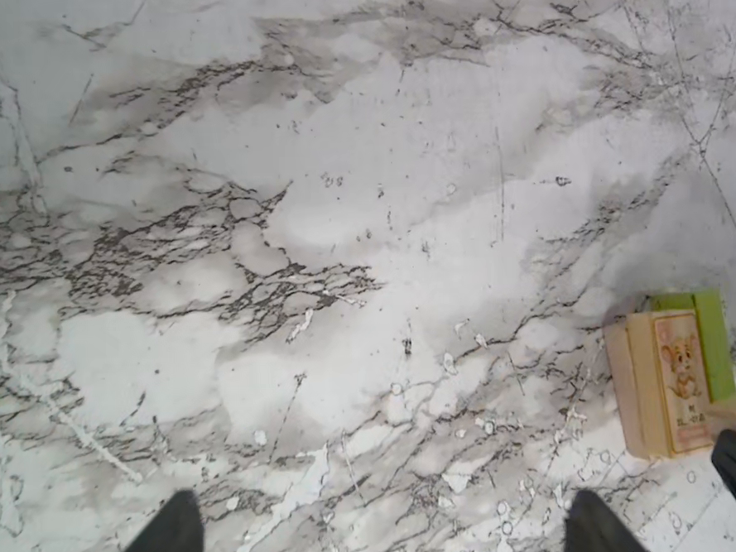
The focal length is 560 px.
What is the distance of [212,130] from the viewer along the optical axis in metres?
0.230

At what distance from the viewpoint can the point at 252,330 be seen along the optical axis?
0.757 feet

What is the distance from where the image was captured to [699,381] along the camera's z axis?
26.0cm

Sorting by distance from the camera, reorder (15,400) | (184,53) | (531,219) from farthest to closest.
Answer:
(531,219) > (184,53) > (15,400)

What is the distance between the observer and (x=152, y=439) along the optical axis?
0.715ft

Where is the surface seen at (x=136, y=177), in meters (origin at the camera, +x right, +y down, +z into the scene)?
(-0.092, -0.037, 0.221)

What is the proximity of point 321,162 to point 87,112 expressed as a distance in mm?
96

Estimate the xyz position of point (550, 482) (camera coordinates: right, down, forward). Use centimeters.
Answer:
(8.4, 8.7, 26.7)

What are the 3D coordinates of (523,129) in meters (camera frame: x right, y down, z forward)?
(0.080, -0.071, 0.277)

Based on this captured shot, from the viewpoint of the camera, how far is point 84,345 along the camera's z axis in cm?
21.2

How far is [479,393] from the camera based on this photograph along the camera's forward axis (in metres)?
0.259

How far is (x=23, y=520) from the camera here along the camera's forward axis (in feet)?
0.670

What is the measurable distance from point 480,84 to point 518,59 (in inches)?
1.10

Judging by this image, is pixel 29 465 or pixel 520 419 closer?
pixel 29 465

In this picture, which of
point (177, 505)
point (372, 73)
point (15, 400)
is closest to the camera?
point (177, 505)

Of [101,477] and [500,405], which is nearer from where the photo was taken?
[101,477]

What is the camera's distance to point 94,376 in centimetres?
21.3

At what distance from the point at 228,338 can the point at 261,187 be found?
0.195 ft

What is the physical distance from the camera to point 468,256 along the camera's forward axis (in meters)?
0.262

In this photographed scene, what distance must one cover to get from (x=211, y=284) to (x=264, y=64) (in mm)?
93

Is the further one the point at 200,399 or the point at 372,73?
the point at 372,73

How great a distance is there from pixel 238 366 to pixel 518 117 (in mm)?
175

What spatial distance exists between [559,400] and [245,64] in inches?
8.07
